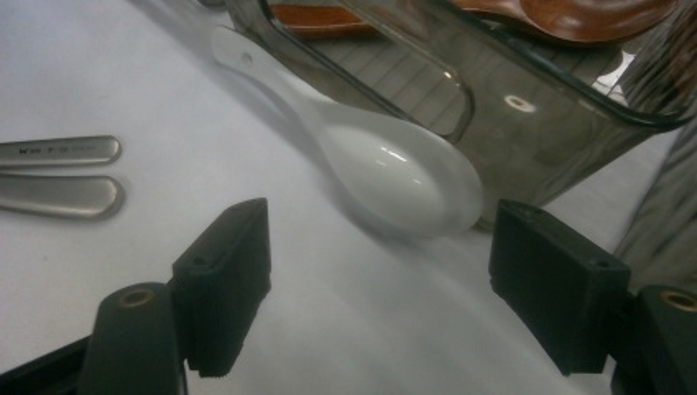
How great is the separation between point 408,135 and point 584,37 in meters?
0.10

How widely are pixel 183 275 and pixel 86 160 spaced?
0.387 feet

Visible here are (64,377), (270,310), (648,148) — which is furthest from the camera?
(648,148)

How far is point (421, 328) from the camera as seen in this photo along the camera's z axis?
125mm

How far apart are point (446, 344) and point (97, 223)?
0.14 m

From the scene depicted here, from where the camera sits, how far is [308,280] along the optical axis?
0.13 m

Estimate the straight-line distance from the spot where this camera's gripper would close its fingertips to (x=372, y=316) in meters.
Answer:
0.04

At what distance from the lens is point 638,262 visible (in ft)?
0.38

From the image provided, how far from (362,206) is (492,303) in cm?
5.8

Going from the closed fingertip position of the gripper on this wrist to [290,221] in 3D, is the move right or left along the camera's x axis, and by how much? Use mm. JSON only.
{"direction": "left", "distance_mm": 31}

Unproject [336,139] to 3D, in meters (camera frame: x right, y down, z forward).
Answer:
(-0.004, -0.020, 0.125)

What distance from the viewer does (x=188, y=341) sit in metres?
0.07

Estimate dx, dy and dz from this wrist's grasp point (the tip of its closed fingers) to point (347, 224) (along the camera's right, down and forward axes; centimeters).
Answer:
(-0.9, 0.4, 2.6)

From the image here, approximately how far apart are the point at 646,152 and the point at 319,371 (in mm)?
159

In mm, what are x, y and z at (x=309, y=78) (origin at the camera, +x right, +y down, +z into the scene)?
(-15, -48, 144)

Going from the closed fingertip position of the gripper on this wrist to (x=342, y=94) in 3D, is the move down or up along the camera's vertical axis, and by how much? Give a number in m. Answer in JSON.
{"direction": "up", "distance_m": 0.045}

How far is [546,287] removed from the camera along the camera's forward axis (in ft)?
0.25

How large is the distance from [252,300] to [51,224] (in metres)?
0.11

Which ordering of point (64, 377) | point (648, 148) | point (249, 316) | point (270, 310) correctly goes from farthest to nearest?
point (648, 148) → point (270, 310) → point (249, 316) → point (64, 377)

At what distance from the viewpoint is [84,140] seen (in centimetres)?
15.0

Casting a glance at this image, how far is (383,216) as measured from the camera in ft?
0.43

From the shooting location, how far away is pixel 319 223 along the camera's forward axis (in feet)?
0.45

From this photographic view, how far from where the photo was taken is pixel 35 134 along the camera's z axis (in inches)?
6.04

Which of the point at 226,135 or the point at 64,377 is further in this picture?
the point at 226,135

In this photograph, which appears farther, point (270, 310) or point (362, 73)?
point (362, 73)

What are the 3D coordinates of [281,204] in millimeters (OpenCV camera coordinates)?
(-26, 3, 141)

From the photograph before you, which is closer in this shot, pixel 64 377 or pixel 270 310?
pixel 64 377
